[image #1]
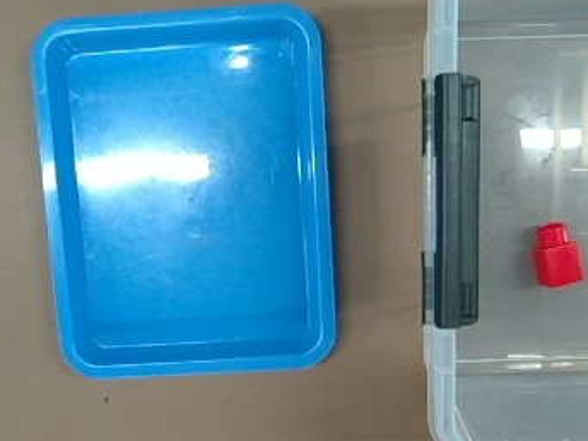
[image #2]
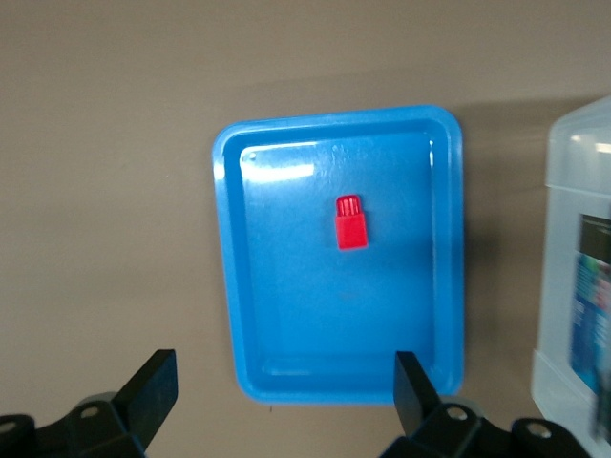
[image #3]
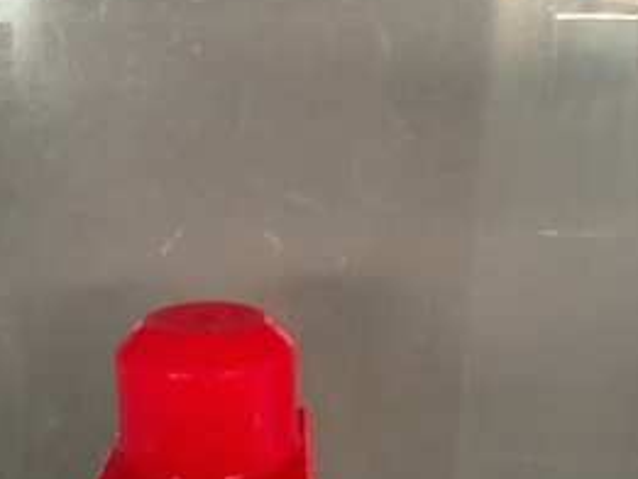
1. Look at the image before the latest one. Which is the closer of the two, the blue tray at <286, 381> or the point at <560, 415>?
the point at <560, 415>
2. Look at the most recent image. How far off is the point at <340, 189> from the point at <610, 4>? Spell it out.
two inches
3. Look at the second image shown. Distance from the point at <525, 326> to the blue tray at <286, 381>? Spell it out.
eleven inches
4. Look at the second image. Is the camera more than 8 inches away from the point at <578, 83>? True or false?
true
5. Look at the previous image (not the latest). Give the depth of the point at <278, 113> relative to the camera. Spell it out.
sixteen inches
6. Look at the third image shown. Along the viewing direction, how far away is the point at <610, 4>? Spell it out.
six inches
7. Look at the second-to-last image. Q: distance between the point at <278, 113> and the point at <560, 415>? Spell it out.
seventeen inches
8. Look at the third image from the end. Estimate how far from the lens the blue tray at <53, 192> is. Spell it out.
twenty-four inches
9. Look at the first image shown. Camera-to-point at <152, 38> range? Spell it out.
twenty-five inches
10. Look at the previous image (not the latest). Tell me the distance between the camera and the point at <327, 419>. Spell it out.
eighteen inches
